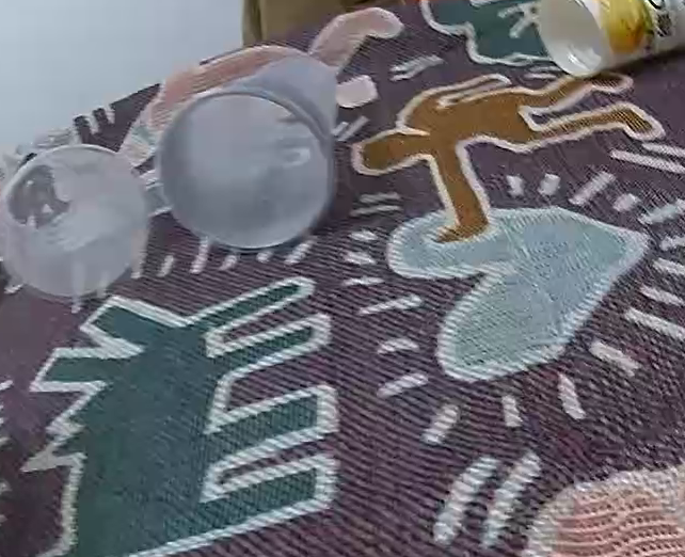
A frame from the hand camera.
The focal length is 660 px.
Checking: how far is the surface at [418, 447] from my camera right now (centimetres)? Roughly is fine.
20
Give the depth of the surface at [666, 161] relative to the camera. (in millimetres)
302
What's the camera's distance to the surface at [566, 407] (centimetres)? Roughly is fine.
20
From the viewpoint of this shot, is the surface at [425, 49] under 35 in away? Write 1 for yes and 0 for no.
1
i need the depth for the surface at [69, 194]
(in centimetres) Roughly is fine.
33
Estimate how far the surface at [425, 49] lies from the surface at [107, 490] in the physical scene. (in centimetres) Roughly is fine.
40
